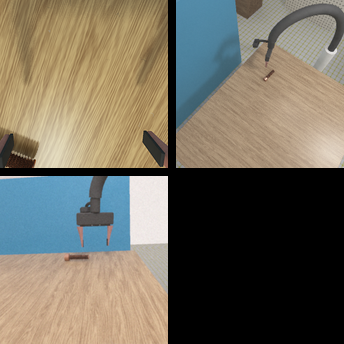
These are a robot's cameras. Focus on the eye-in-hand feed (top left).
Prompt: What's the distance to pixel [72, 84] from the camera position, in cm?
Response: 19.3 cm

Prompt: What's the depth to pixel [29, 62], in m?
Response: 0.184 m

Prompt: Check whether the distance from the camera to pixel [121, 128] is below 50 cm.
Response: Yes

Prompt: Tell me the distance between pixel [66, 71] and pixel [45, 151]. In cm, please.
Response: 9.4 cm

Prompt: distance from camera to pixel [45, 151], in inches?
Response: 8.3 in

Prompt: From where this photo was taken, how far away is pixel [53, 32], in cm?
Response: 17.8 cm

